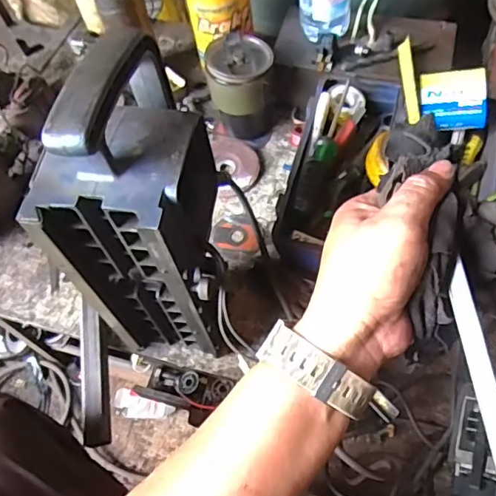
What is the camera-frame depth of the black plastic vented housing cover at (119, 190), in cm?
46.2
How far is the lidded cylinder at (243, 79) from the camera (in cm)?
68.9
